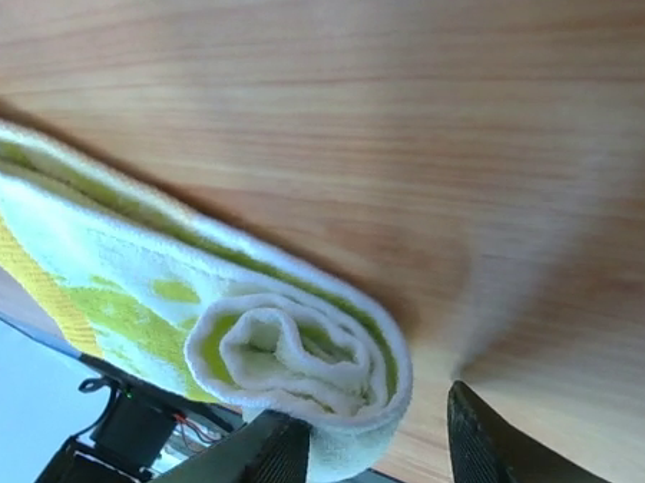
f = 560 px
Q1. What's the camera depth reading for the lime towel at (154, 287) (centimeters)? A rough figure will do. Reply in plain English.
A1. I'd say 14 cm.

Q2. Tell me if the tool tip is pointed at the lime towel at (154, 287) with no more than 3 cm of miss. (yes/no)
A2. No.

